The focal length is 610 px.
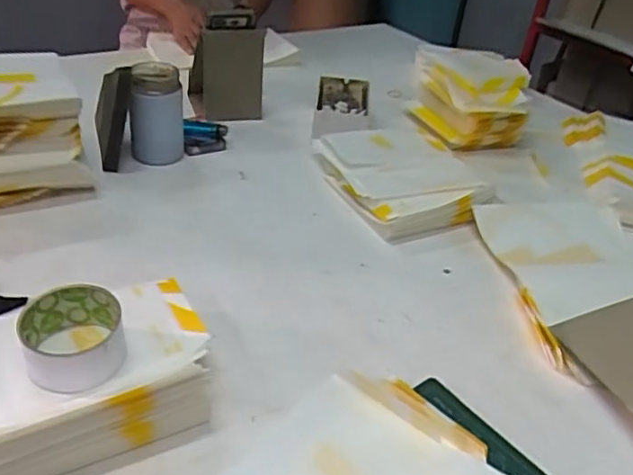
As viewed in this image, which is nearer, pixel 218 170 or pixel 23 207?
pixel 23 207

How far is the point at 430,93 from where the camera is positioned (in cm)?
110.2

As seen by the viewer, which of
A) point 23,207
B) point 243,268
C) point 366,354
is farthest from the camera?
point 23,207

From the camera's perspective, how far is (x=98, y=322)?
56.5 cm

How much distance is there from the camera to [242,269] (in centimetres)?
70.6

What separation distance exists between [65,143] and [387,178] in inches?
17.47

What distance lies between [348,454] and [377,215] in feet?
1.231

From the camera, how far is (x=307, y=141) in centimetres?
101.2

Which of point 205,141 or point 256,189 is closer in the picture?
point 256,189

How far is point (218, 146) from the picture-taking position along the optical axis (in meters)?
0.975

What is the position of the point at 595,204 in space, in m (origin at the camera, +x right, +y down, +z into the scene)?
(0.390, -0.046, 0.868)

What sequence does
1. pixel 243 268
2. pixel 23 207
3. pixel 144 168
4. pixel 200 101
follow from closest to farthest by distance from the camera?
pixel 243 268 < pixel 23 207 < pixel 144 168 < pixel 200 101

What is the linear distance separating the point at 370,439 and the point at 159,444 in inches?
6.92

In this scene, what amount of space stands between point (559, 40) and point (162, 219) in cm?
197.5

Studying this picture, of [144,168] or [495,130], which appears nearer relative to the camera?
[144,168]

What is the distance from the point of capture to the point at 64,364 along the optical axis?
1.605 ft

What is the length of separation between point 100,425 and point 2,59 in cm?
73.1

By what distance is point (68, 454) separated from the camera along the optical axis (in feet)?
1.520

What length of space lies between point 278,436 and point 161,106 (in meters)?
0.585

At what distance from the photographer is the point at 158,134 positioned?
97.8 centimetres

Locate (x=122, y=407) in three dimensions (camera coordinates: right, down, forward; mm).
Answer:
(-147, 129, 460)

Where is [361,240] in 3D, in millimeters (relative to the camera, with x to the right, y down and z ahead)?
(57, 4, 775)

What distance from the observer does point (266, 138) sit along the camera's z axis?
3.519ft
